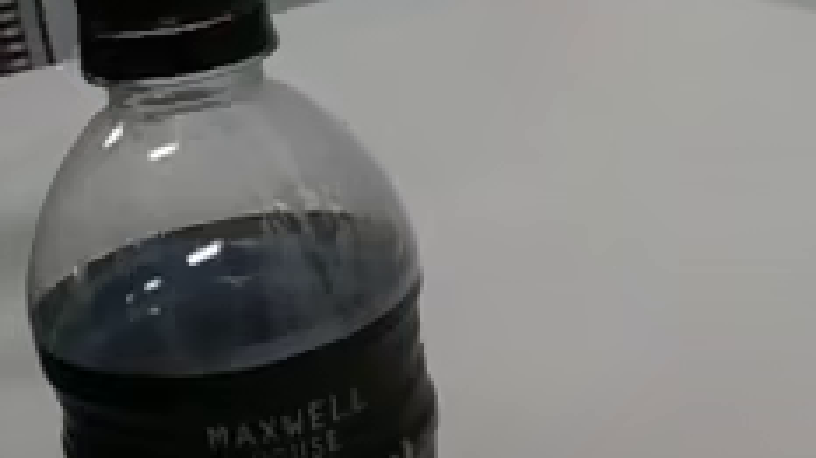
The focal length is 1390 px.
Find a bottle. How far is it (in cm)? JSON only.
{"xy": [225, 323], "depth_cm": 21.5}
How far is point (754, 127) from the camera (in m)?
0.643
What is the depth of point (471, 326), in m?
0.492
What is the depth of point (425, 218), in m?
0.590
